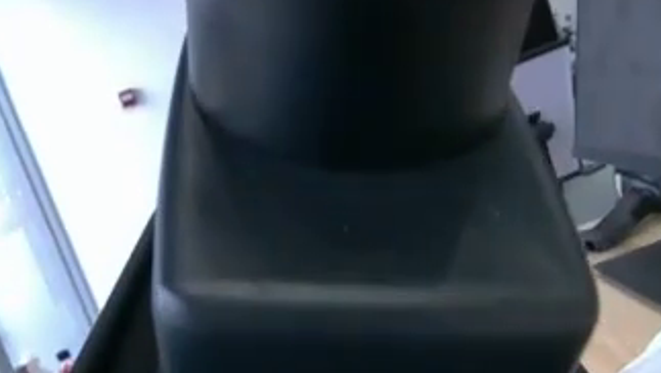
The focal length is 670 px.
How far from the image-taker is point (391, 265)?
0.060 meters

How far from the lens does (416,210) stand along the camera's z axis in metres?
0.065

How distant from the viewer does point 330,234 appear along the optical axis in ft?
0.200

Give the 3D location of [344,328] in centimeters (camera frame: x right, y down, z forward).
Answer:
(0.1, 1.2, 5.7)

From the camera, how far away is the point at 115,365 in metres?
0.083

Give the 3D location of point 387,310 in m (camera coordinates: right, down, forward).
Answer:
(0.005, 0.011, 0.057)

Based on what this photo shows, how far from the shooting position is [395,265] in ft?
0.196

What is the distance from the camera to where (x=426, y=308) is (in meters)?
0.058

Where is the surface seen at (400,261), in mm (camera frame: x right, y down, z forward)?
(6, 7, 60)

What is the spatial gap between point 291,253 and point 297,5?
0.022 m

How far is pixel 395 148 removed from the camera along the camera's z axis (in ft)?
0.219

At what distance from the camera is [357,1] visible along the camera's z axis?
5.8cm

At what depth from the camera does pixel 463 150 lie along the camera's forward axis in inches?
2.78
